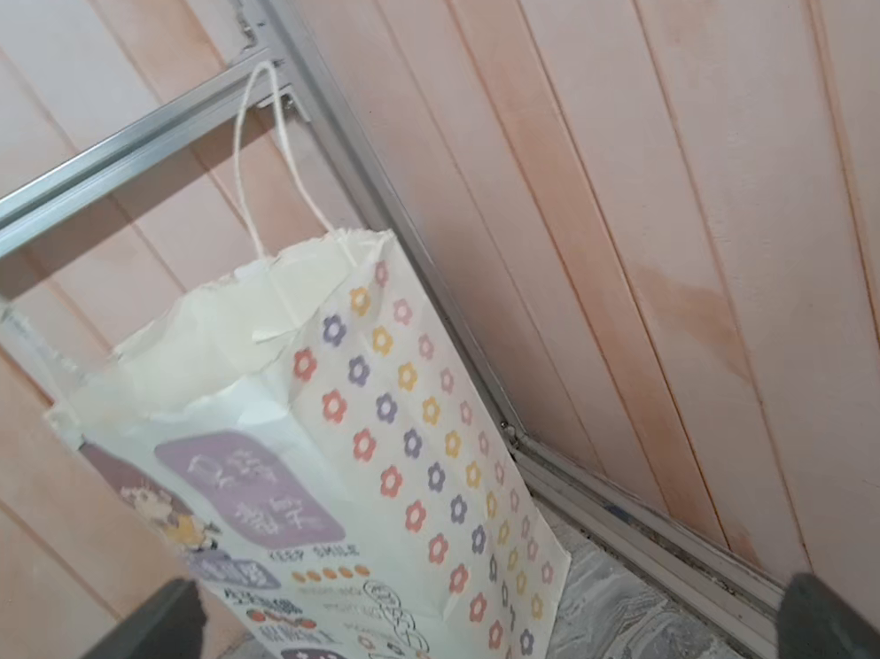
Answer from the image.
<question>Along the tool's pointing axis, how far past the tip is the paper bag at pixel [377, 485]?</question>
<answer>About 14.9 centimeters, forward only.</answer>
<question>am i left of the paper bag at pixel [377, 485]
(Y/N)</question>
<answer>N</answer>
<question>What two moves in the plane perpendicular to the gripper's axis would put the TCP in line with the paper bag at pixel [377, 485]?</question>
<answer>Move 5.8 centimeters left and 12.3 centimeters down.</answer>
